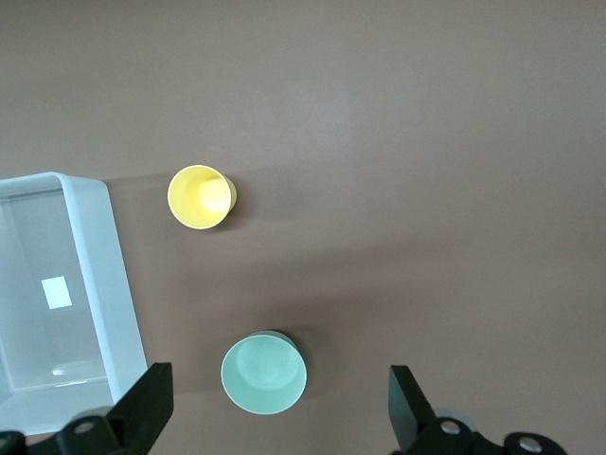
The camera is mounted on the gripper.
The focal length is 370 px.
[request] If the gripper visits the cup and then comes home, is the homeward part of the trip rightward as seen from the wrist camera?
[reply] yes
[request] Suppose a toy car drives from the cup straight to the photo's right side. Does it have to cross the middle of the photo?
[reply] yes
